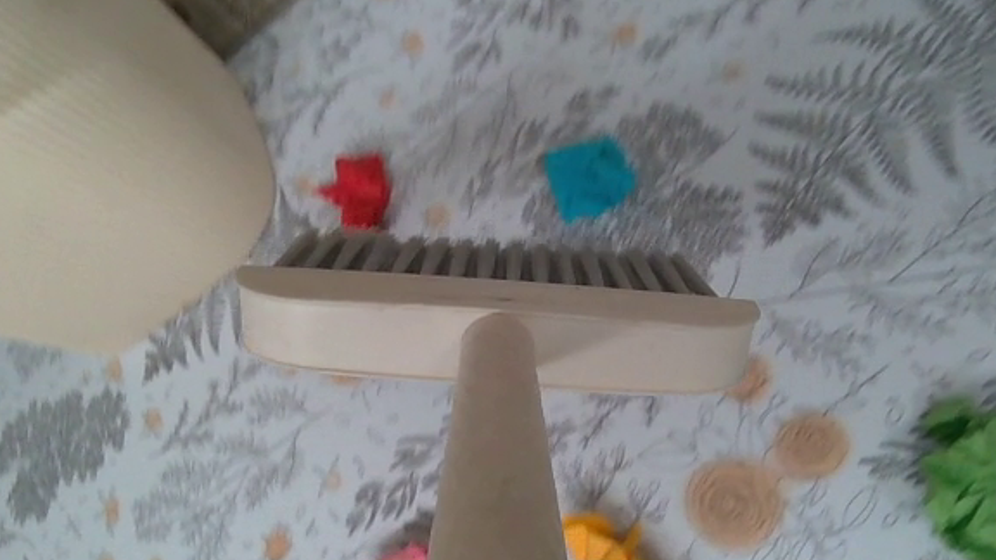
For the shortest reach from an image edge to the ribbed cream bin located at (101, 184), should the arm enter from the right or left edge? Left
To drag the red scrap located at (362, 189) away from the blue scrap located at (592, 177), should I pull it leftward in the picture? Yes
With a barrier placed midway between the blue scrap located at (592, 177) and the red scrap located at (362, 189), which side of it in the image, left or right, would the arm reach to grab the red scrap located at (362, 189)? Left
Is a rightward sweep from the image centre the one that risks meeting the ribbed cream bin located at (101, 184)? No
